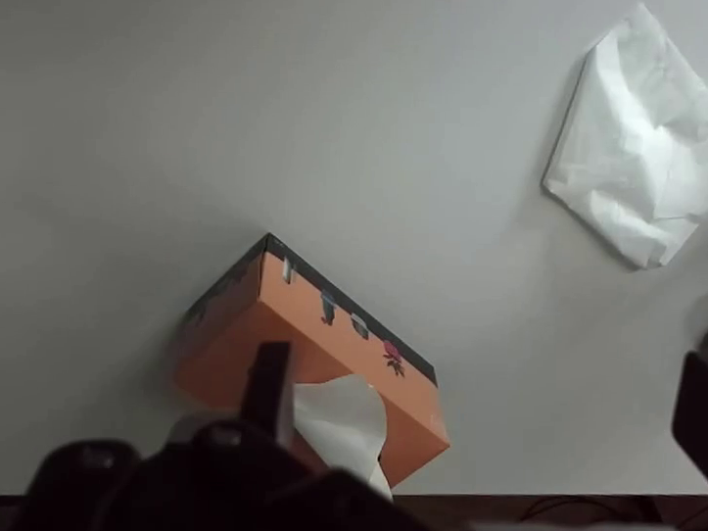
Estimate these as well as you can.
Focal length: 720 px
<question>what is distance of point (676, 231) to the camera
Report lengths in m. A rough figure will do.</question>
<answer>approx. 0.68m</answer>
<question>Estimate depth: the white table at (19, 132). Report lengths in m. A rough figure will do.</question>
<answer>approx. 0.61m</answer>
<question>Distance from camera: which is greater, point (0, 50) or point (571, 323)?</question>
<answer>point (571, 323)</answer>
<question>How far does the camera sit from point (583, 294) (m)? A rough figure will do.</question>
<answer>approx. 0.73m</answer>
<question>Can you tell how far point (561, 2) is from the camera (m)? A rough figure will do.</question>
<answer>approx. 0.58m</answer>
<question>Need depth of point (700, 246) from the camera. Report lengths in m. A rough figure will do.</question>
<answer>approx. 0.71m</answer>
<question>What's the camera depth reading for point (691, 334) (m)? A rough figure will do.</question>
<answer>approx. 0.76m</answer>
